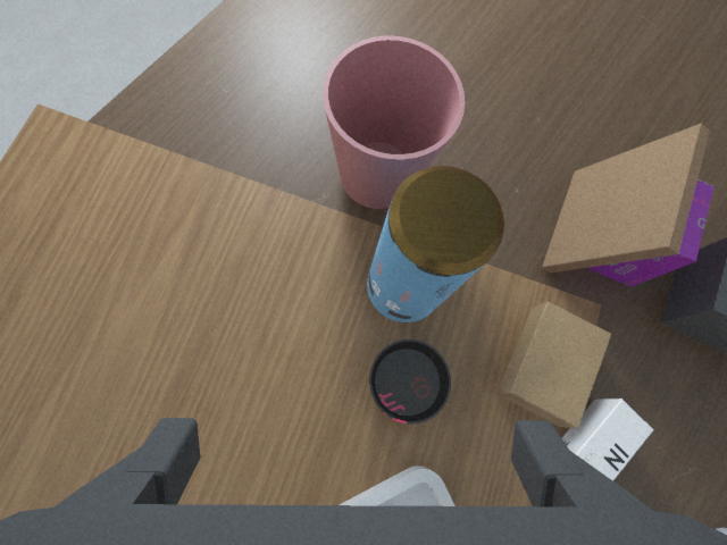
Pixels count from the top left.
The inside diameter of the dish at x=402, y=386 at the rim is 0.05 m.
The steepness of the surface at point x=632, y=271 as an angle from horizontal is 90 deg.
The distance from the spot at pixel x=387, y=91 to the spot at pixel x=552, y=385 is 0.22 m.
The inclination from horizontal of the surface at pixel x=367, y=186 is 83 deg.
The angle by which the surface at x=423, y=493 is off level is 0 deg.
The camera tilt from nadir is 16 deg.
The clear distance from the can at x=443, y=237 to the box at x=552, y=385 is 0.06 m.
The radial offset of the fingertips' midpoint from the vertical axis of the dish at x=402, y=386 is 0.05 m.
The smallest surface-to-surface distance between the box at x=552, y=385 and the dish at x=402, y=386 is 0.04 m.
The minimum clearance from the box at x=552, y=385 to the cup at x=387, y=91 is 0.12 m.
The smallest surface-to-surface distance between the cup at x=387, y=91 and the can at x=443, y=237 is 0.02 m.
